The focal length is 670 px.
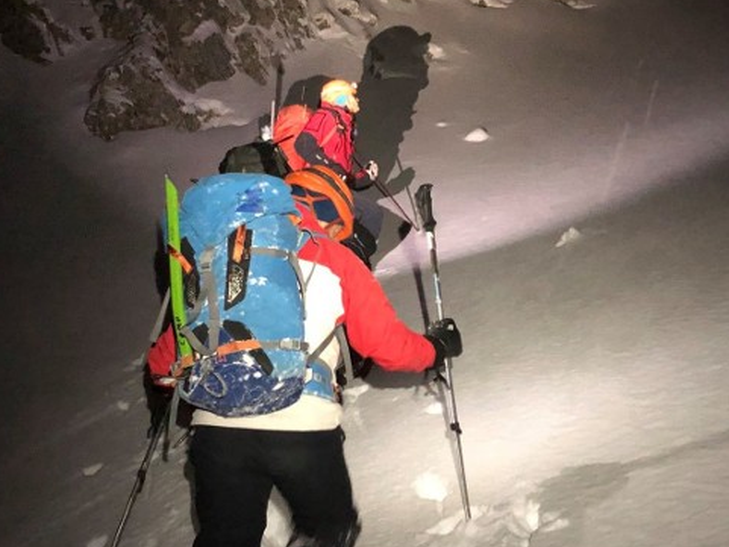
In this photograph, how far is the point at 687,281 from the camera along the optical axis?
5125 millimetres

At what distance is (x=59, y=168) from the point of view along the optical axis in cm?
1307

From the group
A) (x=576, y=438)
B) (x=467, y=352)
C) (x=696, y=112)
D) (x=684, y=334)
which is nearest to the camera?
(x=576, y=438)

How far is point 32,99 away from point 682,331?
14645 millimetres

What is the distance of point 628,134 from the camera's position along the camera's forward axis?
10.4 metres

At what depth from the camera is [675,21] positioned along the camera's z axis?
15.3 meters

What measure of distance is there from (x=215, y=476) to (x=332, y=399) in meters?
0.63

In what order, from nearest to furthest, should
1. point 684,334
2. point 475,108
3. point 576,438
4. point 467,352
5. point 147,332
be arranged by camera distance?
point 576,438, point 684,334, point 467,352, point 147,332, point 475,108

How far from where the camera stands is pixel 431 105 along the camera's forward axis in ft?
43.2

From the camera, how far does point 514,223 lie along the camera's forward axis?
26.2 feet

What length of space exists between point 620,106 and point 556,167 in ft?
10.0

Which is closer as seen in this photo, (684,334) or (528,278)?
(684,334)

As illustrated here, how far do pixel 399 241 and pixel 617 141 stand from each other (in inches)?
166

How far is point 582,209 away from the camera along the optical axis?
7.70 meters

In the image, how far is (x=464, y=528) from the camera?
3.25m

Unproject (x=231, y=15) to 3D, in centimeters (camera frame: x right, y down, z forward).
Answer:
(-294, -567, 1533)

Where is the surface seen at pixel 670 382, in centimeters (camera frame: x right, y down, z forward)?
(178, 64, 377)

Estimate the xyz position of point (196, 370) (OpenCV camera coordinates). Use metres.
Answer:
(-0.73, 0.43, 2.89)

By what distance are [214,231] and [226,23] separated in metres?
13.6

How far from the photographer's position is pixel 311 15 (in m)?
15.7

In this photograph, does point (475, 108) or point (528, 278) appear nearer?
point (528, 278)

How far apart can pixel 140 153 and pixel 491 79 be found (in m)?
7.20

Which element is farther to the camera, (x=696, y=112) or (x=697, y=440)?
(x=696, y=112)
